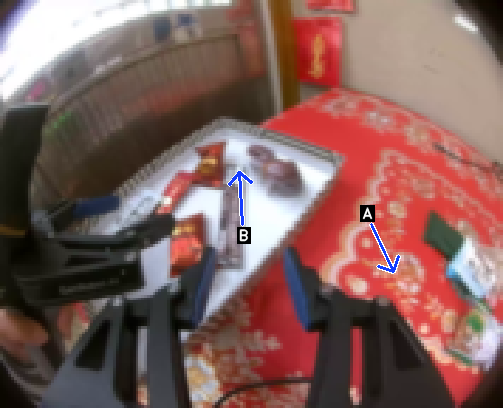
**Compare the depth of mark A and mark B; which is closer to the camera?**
Mark A

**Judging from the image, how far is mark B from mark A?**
About 219 mm

